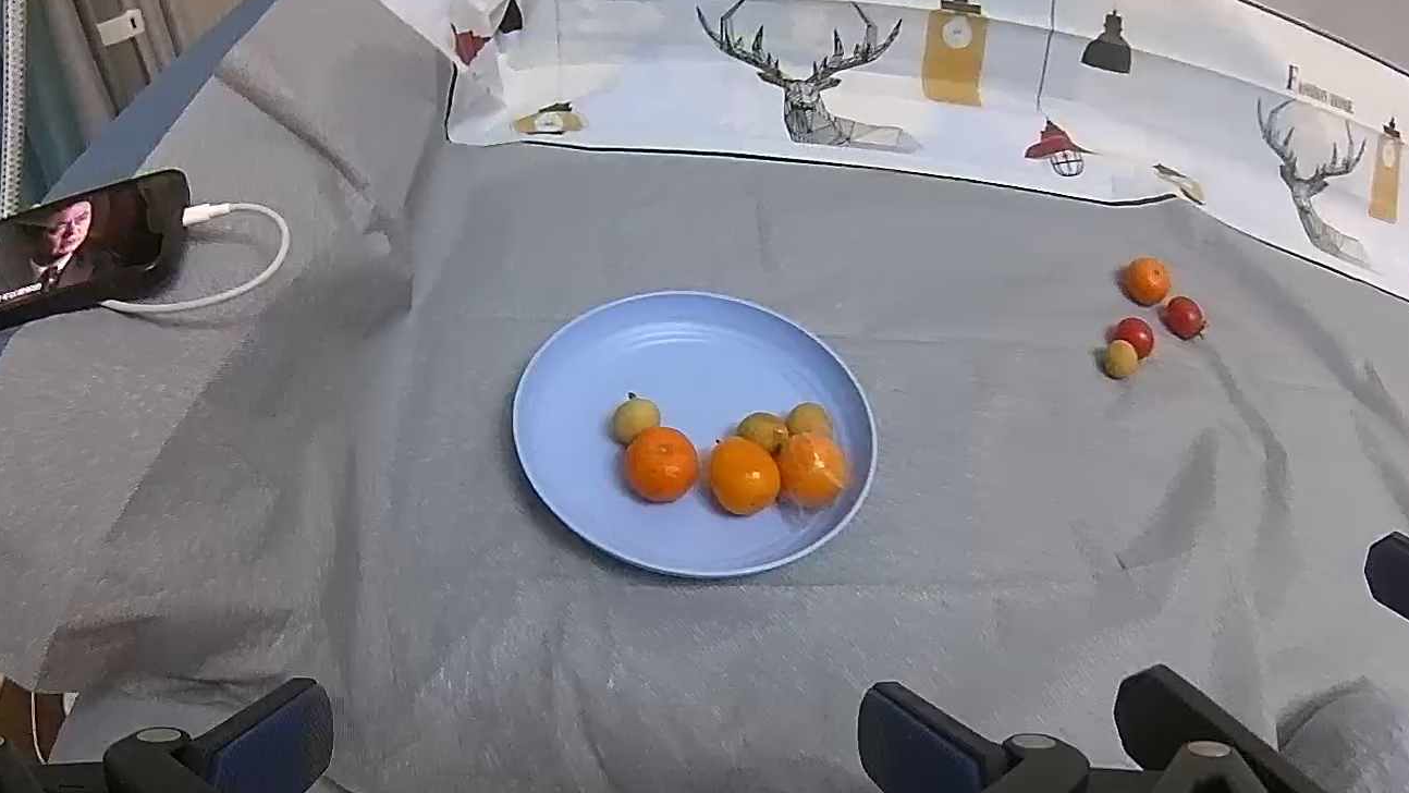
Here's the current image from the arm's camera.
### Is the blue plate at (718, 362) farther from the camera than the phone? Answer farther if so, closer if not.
Farther.

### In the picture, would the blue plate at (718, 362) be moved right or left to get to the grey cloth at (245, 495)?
Left.

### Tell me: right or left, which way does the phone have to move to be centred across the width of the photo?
Right.

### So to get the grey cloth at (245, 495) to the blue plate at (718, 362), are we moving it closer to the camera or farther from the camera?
Farther.

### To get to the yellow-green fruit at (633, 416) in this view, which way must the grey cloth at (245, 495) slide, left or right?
Right.

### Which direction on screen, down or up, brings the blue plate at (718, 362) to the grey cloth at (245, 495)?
Down.

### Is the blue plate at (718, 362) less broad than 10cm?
No.

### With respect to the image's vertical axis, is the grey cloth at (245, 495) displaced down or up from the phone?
Down.

